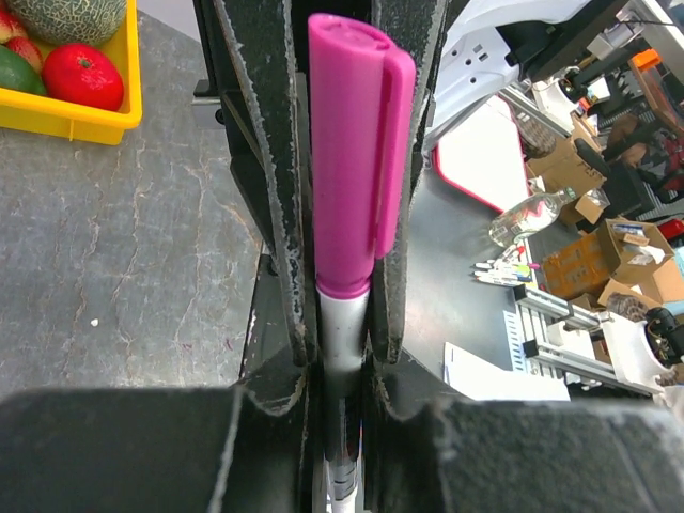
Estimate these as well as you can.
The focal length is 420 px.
### distance from camera to the point at x=651, y=135? Roughly is fine.
Around 3101 mm.

### distance from camera to the point at x=311, y=344? Roughly is fine.
Around 91 mm.

### distance from camera to the pink cap located at x=347, y=150? Roughly is fine.
Around 60 mm.

### distance from camera to the marker barrel located at x=342, y=322? Roughly is fine.
Around 83 mm.

### distance from camera to the point at x=344, y=258? Roughly is fine.
Around 72 mm.

